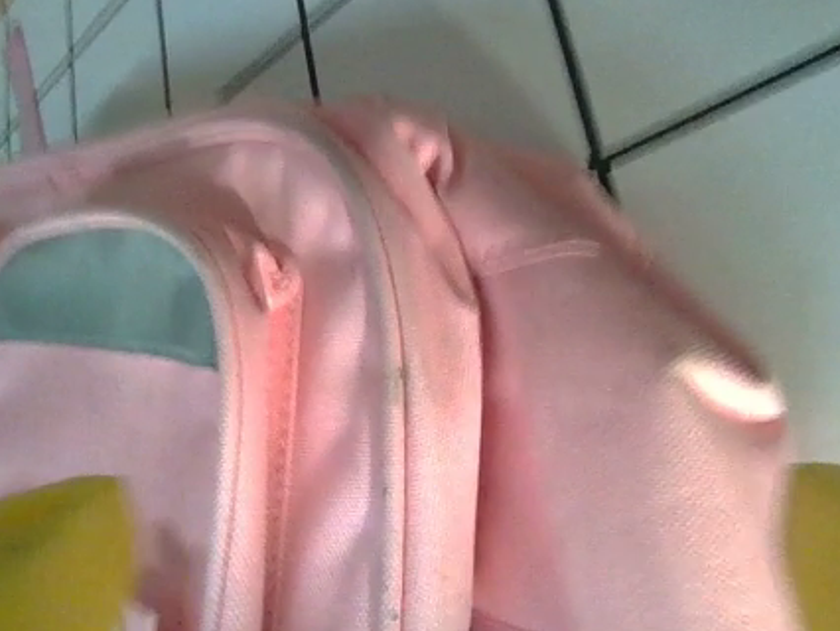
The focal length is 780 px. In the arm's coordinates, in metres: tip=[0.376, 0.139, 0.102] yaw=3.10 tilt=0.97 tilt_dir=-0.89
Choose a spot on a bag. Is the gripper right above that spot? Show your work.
Bag: pixel (401, 395)
Going straight down, the gripper lands at: (672, 472)
Gap right in the picture ≈ -0.047 m
Gap up in the picture ≈ 0.013 m
Picture right, in the arm's axes = (cos(yaw), sin(yaw)) = (cos(3.10), sin(3.10)) = (-0.999, 0.042)
Picture up, in the arm's axes = (-sin(yaw), cos(yaw)) = (-0.042, -0.999)
Move = gap right × picture right + gap up × picture up = -0.047 × (-0.999, 0.042) + 0.013 × (-0.042, -0.999) = (0.046, -0.015) m
Target = tip + move = (0.376, 0.139) + (0.046, -0.015) = (0.422, 0.124) m
Length of the move = √(0.046² + (-0.015)²) = 0.048 m
Lined up (within 0.02 m)? 0.048 ≥ 0.02, so no
